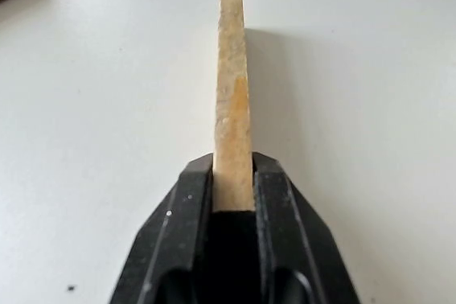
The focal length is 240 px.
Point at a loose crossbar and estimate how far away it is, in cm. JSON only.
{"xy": [232, 76], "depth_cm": 10.4}
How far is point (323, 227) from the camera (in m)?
0.060
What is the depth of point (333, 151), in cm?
11.5
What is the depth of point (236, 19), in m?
0.126
